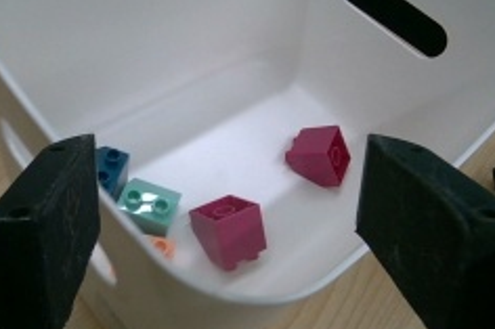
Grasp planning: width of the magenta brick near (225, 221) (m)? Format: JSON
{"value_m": 0.039}
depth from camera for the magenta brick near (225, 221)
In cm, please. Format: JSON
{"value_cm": 25.3}
